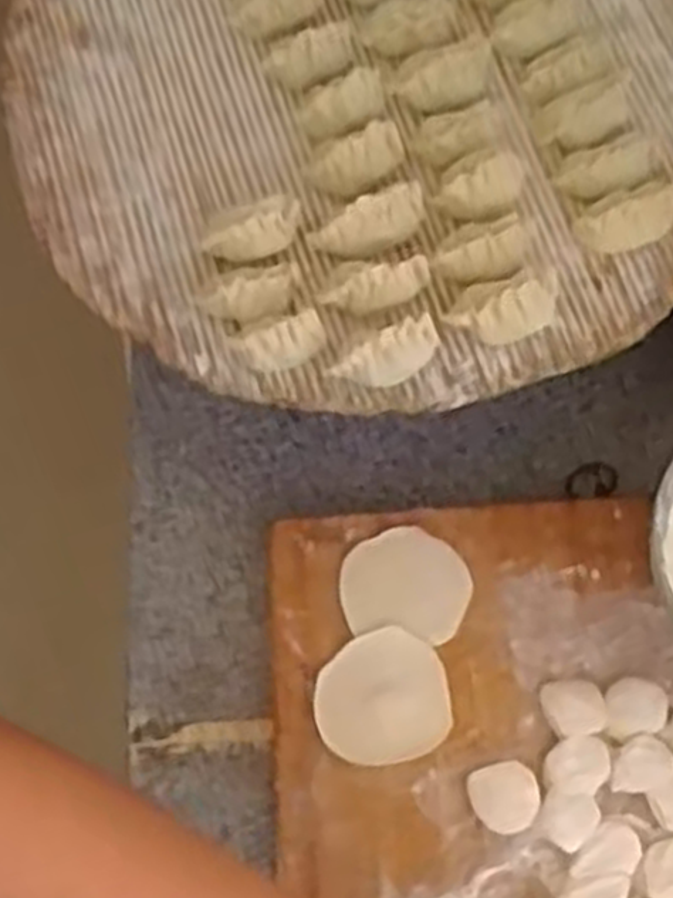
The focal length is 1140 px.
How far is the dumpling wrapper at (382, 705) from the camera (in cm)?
61.6
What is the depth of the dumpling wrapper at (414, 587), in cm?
63.8
